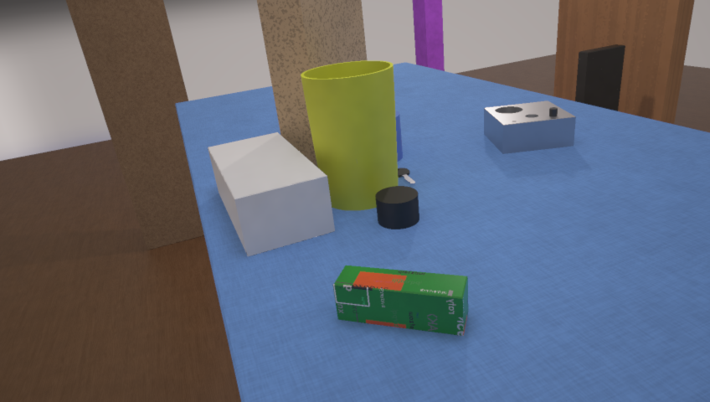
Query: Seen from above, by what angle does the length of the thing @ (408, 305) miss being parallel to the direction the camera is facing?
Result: 68 deg
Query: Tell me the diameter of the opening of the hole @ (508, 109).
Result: 3.6 cm
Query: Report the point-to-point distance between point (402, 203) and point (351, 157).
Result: 7.4 cm
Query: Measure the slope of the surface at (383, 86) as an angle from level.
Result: 89 deg
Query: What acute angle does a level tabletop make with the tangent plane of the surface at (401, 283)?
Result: 0 deg
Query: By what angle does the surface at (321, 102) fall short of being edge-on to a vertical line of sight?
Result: 2 deg
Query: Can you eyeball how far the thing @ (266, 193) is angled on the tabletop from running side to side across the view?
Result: 67 deg
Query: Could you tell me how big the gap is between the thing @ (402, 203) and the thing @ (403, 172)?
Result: 6.5 cm
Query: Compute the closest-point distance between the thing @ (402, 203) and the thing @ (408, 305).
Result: 11.4 cm
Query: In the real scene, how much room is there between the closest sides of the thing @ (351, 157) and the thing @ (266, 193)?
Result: 1.3 cm
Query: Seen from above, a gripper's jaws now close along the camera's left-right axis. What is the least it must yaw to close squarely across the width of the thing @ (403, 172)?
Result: 14 deg
